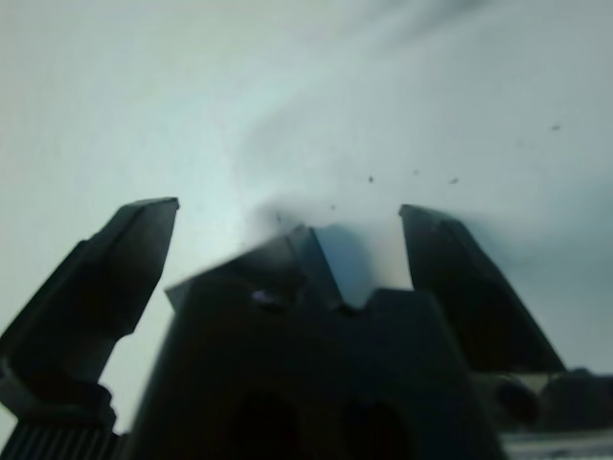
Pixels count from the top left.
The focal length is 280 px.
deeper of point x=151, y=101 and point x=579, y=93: point x=151, y=101
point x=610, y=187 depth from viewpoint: 89 mm
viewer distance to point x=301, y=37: 130 mm
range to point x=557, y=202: 96 mm
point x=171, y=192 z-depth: 171 mm
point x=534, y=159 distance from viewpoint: 98 mm
